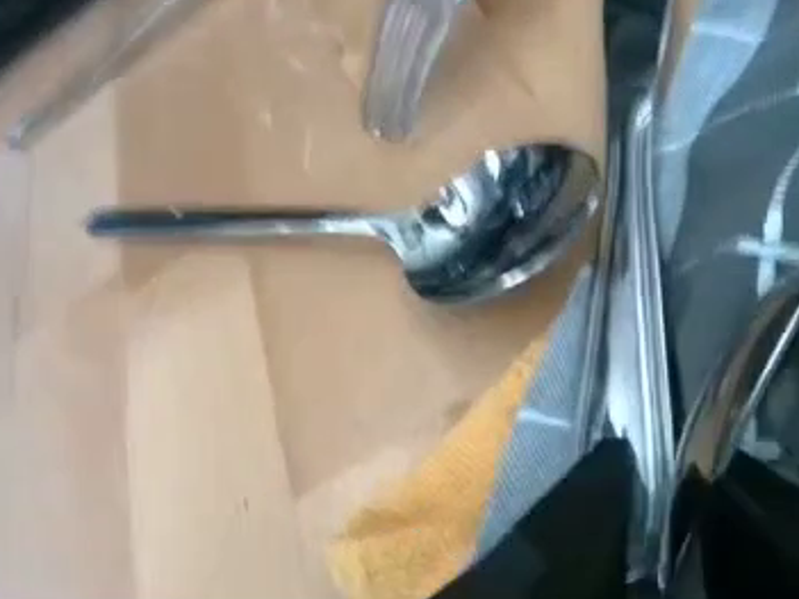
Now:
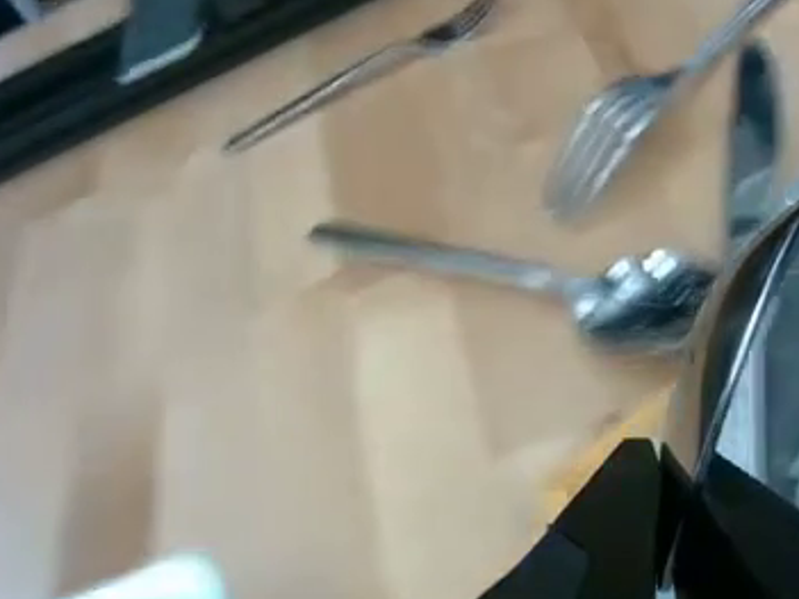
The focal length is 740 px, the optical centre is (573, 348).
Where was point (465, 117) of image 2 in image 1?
[277, 41]
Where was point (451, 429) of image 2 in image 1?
[239, 462]
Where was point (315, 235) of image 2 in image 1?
[94, 230]
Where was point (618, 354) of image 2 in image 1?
[454, 306]
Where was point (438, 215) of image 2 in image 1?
[239, 169]
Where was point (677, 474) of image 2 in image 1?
on the gripper
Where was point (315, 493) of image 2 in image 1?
[62, 586]
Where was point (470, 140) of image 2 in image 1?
[281, 66]
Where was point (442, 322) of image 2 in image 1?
[237, 309]
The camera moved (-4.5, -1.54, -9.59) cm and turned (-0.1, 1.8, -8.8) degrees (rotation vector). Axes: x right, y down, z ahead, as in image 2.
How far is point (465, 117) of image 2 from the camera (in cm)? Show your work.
Same point in image 1: (277, 41)
Lens distortion: small
With the camera's turn undone = (277, 41) rotated by (0.1, -1.8, 8.8) degrees = (301, -8)
Shift in x = 301 - 465 = -164 px
Pixels from centre = 301 - 573 = -272 px
Depth = (focal length * move right - pixels from centre * move ahead) / shift = (740 * (-4.5) - (-272) * (-9.59)) / (-164) = (-3330 - 2608.48) / (-164) = -5938.48 / (-164) = 36.2 cm
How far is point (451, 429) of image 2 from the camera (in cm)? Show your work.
Same point in image 1: (239, 462)
Lens distortion: small
With the camera's turn undone = (239, 462) rotated by (0.1, -1.8, 8.8) degrees = (197, 407)
Shift in x = 197 - 451 = -254 px
Pixels from centre = 197 - 573 = -376 px
Depth = (focal length * move right - pixels from centre * move ahead) / shift = (740 * (-4.5) - (-376) * (-9.59)) / (-254) = (-3330 - 3605.84) / (-254) = -6935.84 / (-254) = 27.3 cm
